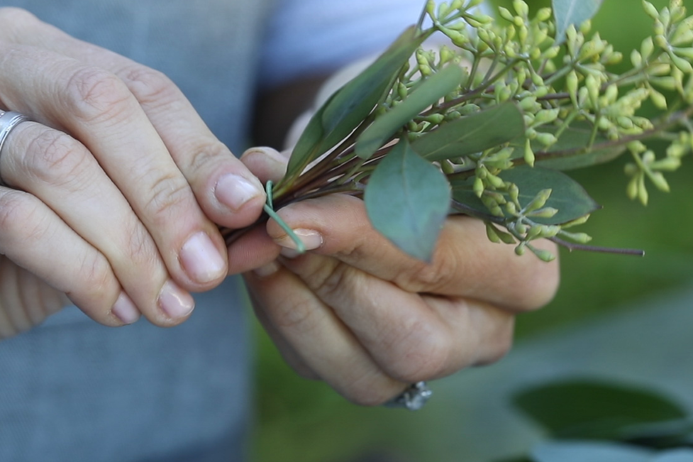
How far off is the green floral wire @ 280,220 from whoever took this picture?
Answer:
29.5 centimetres
